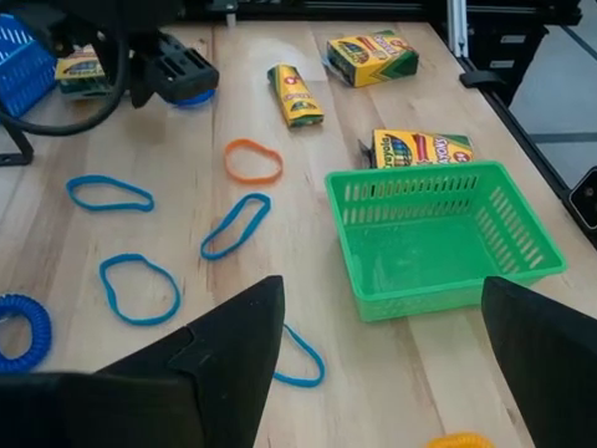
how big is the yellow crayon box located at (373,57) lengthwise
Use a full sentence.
The true length of the yellow crayon box located at (373,57), not its pixel size, is 11.2 cm.
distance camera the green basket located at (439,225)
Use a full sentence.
The green basket located at (439,225) is at a depth of 36.1 cm.
